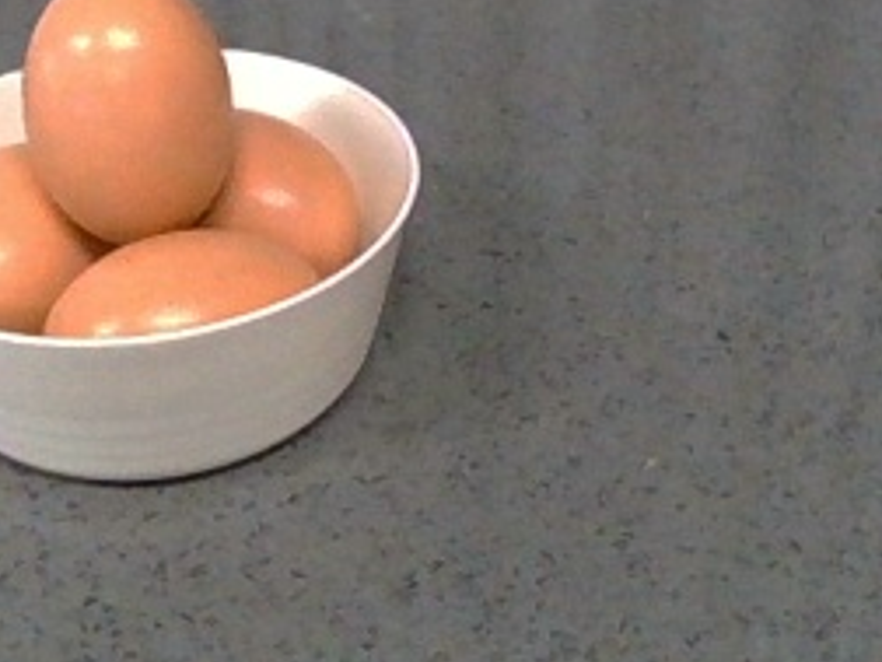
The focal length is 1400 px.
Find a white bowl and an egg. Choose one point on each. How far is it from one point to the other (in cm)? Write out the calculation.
White bowl: at (138, 408), depth ≈ 25.5 cm
Egg: at (127, 99), depth ≈ 27.1 cm
Offset across the image ≈ 5.7 cm
Depth offset = 27.1 - 25.5 = 1.6 cm
Distance = √(offset across the image² + depth offset²) = √(5.7² + 1.6²) = 5.9 cm
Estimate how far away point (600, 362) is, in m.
0.311
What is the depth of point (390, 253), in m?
0.277
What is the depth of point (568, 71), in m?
0.439
